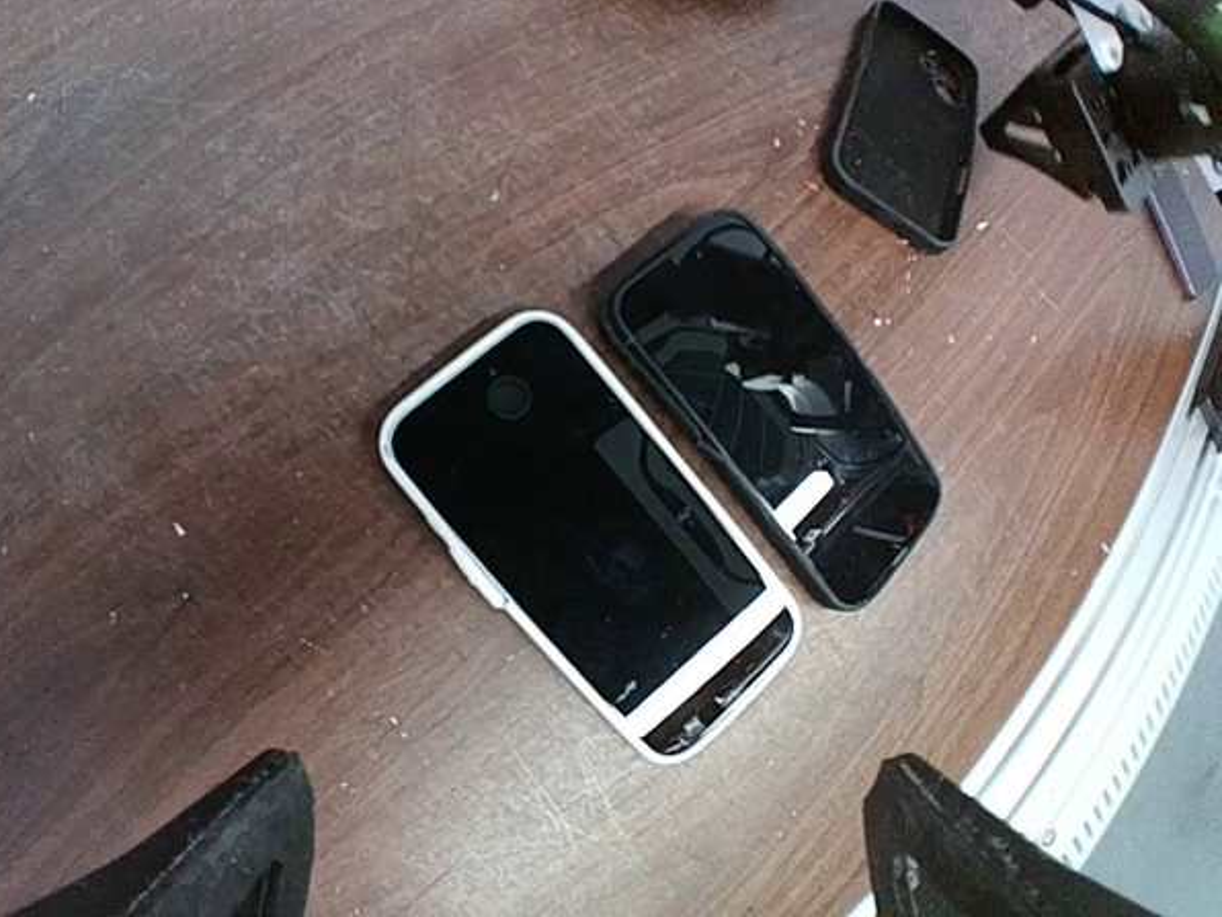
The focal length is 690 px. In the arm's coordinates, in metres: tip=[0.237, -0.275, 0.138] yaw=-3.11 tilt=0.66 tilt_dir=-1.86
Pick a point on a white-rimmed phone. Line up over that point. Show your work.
White-rimmed phone: at (554, 491)
Going straight down, the gripper lands at: (497, 682)
Gap right in the image ≈ 0.016 m
Gap up in the image ≈ 0.063 m
Image right, in the arm's axes = (cos(yaw), sin(yaw)) = (cos(-3.11), sin(-3.11)) = (-1.000, -0.032)
Image up, in the arm's axes = (-sin(yaw), cos(yaw)) = (0.032, -1.000)
Move = gap right · image right + gap up · image up = 0.016 · (-1.000, -0.032) + 0.063 · (0.032, -1.000) = (-0.014, -0.064) m
Goal = tip + move = (0.237, -0.275) + (-0.014, -0.064) = (0.223, -0.339) m
Length of the move = √((-0.014)² + (-0.064)²) = 0.066 m
Lined up before the move (within 0.02 m)? 0.066 ≥ 0.02, so no
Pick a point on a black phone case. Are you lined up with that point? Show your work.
Black phone case: at (901, 146)
Going straight down, the gripper lands at: (497, 682)
Gap right in the image ≈ 0.185 m
Gap up in the image ≈ 0.235 m
Image right, in the arm's axes = (cos(yaw), sin(yaw)) = (cos(-3.11), sin(-3.11)) = (-1.000, -0.032)
Image up, in the arm's axes = (-sin(yaw), cos(yaw)) = (0.032, -1.000)
Move = gap right · image right + gap up · image up = 0.185 · (-1.000, -0.032) + 0.235 · (0.032, -1.000) = (-0.177, -0.241) m
Goal = tip + move = (0.237, -0.275) + (-0.177, -0.241) = (0.060, -0.516) m
Length of the move = √((-0.177)² + (-0.241)²) = 0.299 m
Lined up (within 0.02 m)? 0.299 ≥ 0.02, so no
